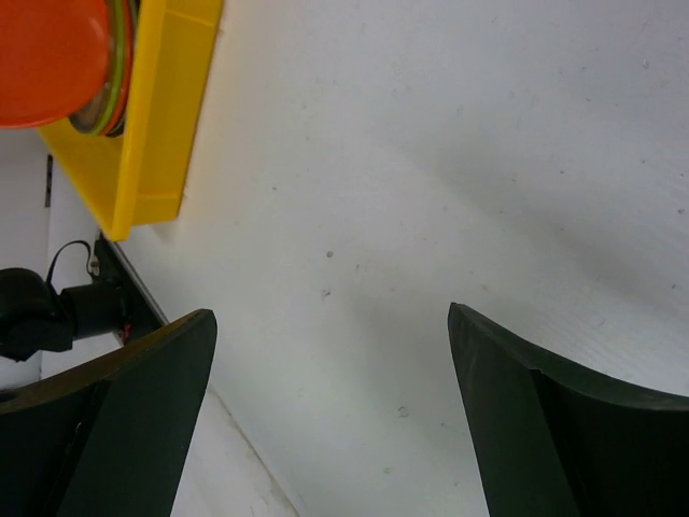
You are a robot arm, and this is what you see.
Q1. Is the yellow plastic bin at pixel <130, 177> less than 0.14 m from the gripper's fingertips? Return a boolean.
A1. False

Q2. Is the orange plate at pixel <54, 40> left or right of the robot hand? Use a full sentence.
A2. To center on the orange plate at pixel <54, 40>, the arm must translate left.

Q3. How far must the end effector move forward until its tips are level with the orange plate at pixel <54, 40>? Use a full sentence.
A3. The remaining forward travel before the fingers are even with the orange plate at pixel <54, 40> is 0.275 m.

